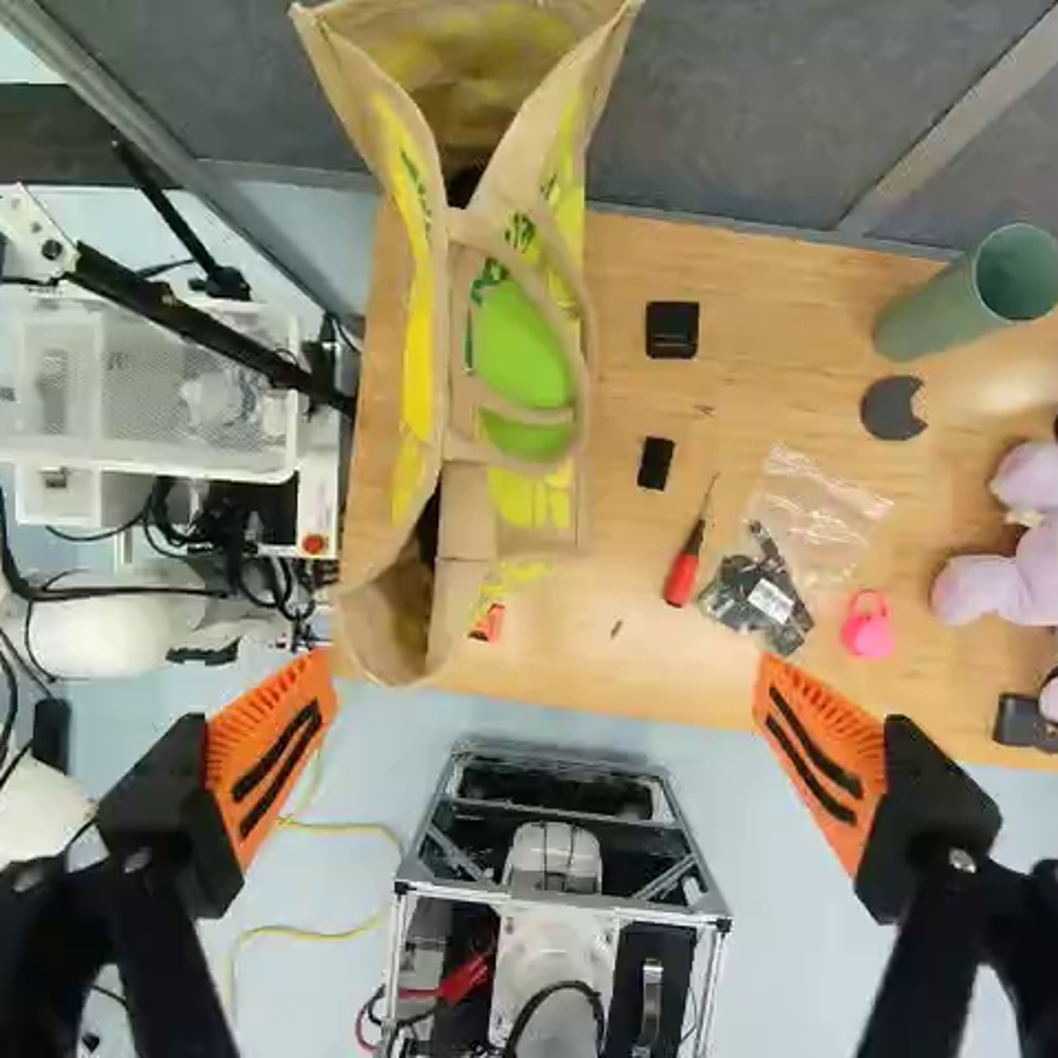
Would the green cup get closer to the centre if the camera's view shifted left? Answer: no
Switching this landscape shot to portrait by rotating it 90 degrees to the left, is the plastic packet near 810,523 below or above the green cup? Answer: below
In top-left-origin pixel coordinates, would checking whether the y of the plastic packet near 810,523 exceeds the y of the green cup return true? Answer: yes
With pixel rows counted downward from the top edge, which has the larger row number, the plastic packet near 810,523 or the green cup? Answer: the plastic packet
